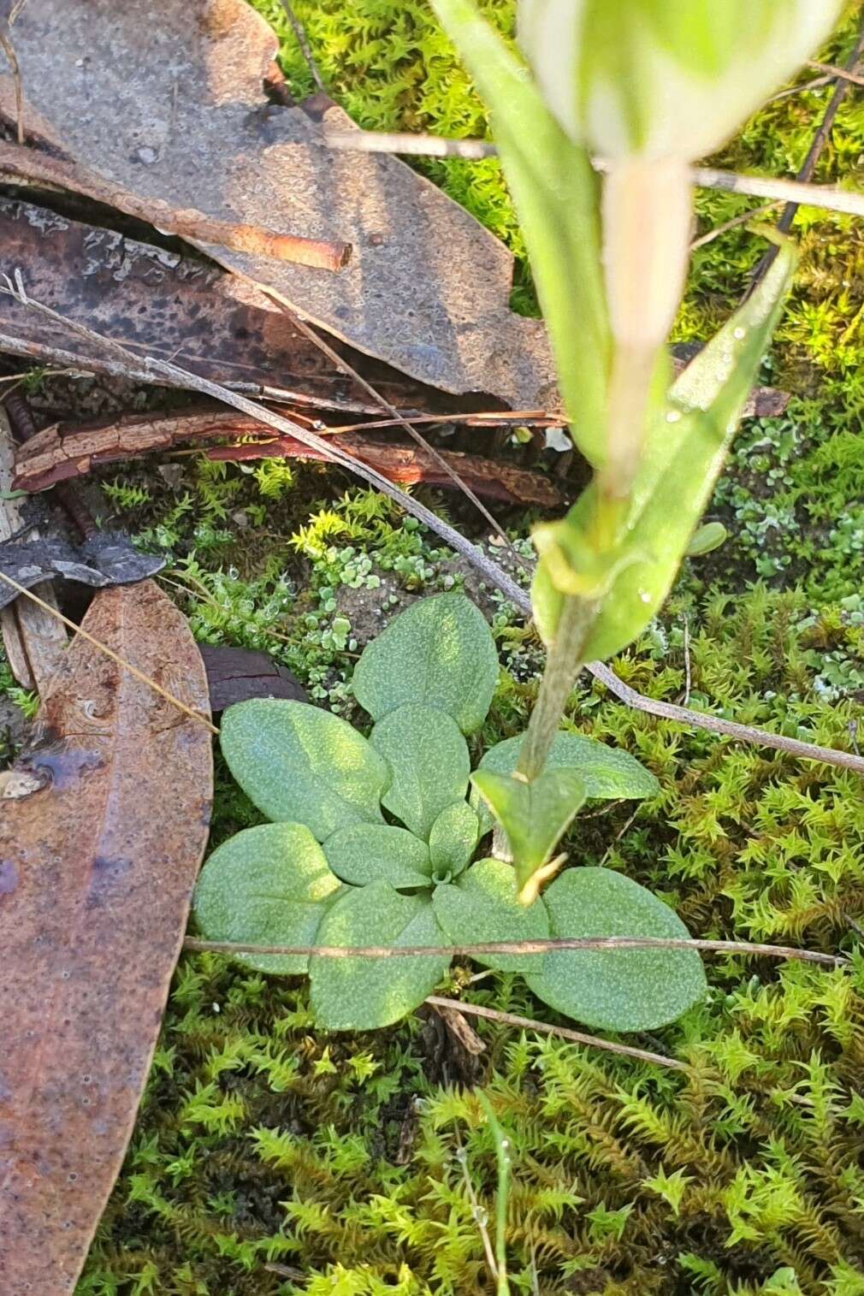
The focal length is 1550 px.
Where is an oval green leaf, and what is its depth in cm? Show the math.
Position in the image: (671, 473)
Opposite edges: (586, 656), (791, 244)
Size in the image = √((791 − 586)² + (656 − 244)²) = 460 px
Real size ≈ 3.4 cm
Depth = focal length × real size ÷ size in the image = 1550 × 3.4 ÷ 460 = 11.5 cm
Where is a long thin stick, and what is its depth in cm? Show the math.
Position in the image: (514, 946)
Opposite edges: (188, 946), (846, 961)
Size in the image = √((846 − 188)² + (961 − 946)²) = 658 px
Real size ≈ 5.8 cm
Depth = focal length × real size ÷ size in the image = 1550 × 5.8 ÷ 658 = 13.7 cm
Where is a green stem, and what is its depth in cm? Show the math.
Position in the image: (556, 683)
Opposite edges: (526, 778), (583, 599)
Size in the image = √((583 − 526)² + (778 − 599)²) = 188 px
Real size ≈ 1.4 cm
Depth = focal length × real size ÷ size in the image = 1550 × 1.4 ÷ 188 = 11.5 cm
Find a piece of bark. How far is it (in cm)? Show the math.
Position in the image: (131, 440)
Opposite edges: (18, 455), (488, 420)
Size in the image = √((488 − 18)² + (455 − 420)²) = 471 px
Real size ≈ 4.8 cm
Depth = focal length × real size ÷ size in the image = 1550 × 4.8 ÷ 471 = 15.8 cm
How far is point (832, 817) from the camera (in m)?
0.144
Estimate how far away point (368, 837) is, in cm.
14.7
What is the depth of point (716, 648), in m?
0.159
